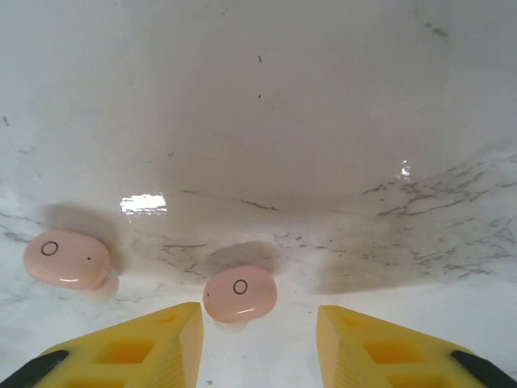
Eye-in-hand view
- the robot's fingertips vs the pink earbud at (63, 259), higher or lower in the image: lower
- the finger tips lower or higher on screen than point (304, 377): higher
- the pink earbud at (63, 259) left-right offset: 2.1 in left
